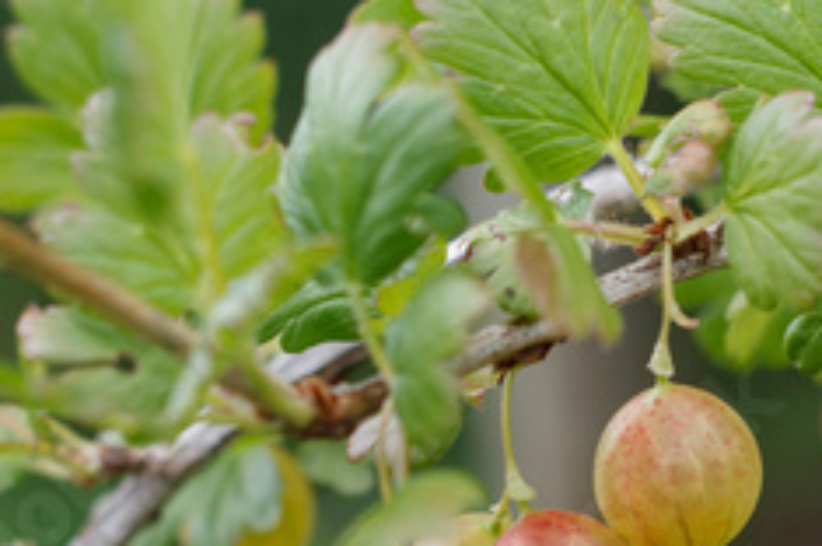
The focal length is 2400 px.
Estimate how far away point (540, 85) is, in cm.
22.1
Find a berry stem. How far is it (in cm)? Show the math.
Pixel: (515, 474)
Edges: (508, 369), (526, 512)
Span in pixels = √((526 − 508)² + (512 − 369)²) = 144 px
Actual span ≈ 1.4 cm
Distance from the camera = focal length × actual span / span in pixels = 2400 × 1.4 / 144 = 23.3 cm
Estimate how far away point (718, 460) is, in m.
0.219
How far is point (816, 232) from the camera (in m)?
0.211
